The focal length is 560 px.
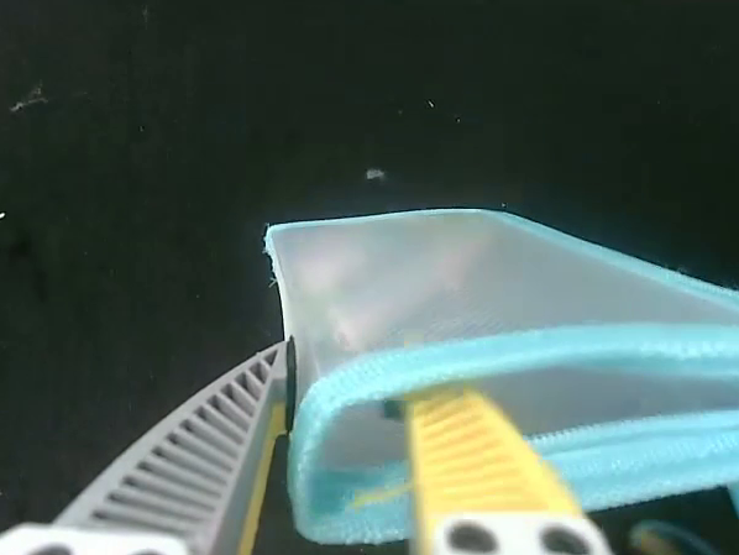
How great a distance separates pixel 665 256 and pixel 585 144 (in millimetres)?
82

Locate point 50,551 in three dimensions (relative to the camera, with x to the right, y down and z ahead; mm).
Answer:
(-40, 35, 69)

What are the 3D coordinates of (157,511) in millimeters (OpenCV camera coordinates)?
(-32, 35, 83)

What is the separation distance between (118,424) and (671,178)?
35.5 centimetres

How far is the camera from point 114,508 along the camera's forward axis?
0.264 feet

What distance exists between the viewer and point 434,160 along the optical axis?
348 mm

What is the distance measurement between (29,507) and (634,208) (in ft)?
1.274

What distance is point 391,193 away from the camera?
344 millimetres

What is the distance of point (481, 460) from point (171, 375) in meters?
0.272

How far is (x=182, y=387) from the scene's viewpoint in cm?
32.1

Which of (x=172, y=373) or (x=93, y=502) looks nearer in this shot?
(x=93, y=502)

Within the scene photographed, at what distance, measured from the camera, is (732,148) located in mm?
339

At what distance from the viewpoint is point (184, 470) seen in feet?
0.302

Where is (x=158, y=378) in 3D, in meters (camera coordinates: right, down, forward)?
(-0.122, 0.059, 0.323)

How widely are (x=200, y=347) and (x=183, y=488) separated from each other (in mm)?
249

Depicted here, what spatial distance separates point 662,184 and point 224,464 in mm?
326

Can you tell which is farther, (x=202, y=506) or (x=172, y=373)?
(x=172, y=373)

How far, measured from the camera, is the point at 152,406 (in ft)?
1.050

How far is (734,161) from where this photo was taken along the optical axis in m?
0.337

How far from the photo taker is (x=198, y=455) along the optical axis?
0.095 meters
